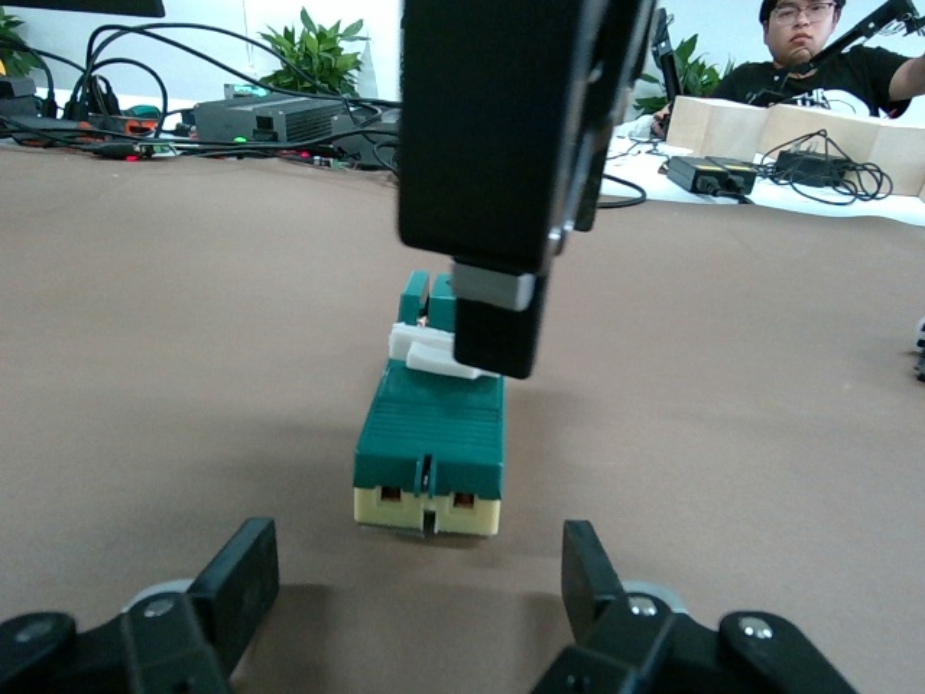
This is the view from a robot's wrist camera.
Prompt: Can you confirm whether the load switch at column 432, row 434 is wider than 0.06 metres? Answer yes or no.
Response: No

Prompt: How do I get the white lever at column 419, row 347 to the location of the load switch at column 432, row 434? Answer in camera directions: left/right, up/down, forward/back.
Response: Right: 0.005 metres / down: 0.026 metres / back: 0.012 metres

